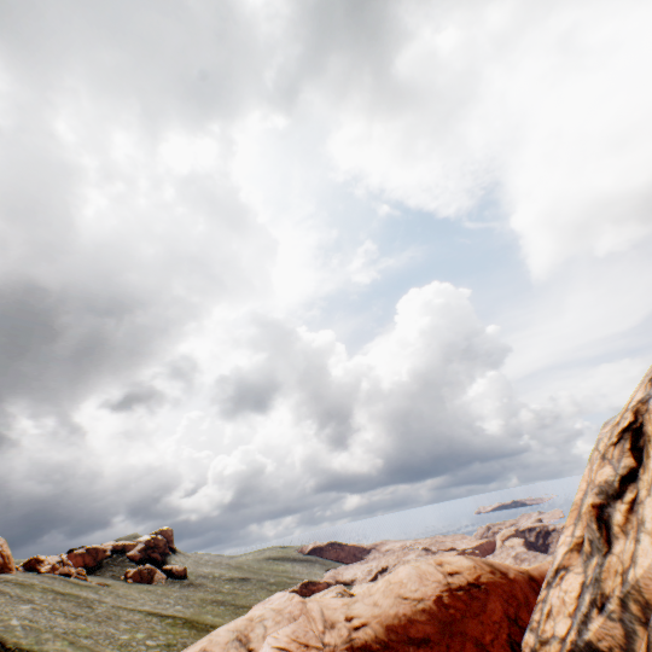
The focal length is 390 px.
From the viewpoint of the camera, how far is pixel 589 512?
438 inches

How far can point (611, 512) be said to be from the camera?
1055 cm

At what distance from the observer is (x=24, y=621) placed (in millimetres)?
27970

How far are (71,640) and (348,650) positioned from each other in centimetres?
2695

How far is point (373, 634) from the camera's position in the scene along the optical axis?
51.7 ft

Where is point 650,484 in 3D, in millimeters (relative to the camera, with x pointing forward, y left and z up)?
(9677, -8084, -4023)

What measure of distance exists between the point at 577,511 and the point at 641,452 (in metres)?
3.63

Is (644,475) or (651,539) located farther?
(644,475)

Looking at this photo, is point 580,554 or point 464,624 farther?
point 464,624

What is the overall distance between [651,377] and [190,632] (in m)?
64.2

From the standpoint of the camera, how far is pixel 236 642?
1671 cm

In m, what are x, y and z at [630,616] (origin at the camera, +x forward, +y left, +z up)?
(8.85, -7.12, -6.85)

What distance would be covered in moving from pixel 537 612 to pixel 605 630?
299 centimetres

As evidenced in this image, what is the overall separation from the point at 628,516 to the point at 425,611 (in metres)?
10.3

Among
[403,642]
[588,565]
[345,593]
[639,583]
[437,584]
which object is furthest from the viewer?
[345,593]

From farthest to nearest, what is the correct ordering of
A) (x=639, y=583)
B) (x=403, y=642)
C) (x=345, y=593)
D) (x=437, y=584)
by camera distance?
(x=345, y=593)
(x=437, y=584)
(x=403, y=642)
(x=639, y=583)

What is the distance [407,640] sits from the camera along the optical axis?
1534cm

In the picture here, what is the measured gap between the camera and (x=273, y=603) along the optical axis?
20.9 metres

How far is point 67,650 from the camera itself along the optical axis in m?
26.3

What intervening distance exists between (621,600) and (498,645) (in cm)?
897

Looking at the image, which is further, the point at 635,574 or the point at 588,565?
the point at 588,565

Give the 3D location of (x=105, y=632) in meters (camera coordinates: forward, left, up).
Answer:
(43.67, 26.75, -37.21)

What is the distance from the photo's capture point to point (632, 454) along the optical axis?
1076cm
